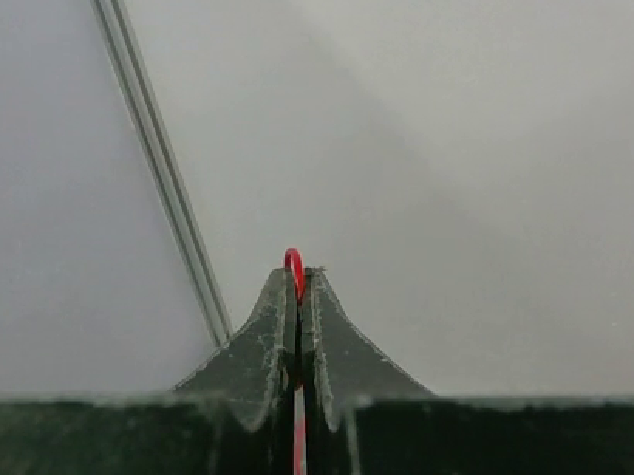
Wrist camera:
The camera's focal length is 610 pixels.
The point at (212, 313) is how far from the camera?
1.032m

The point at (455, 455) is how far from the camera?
0.033m

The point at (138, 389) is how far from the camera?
0.936m

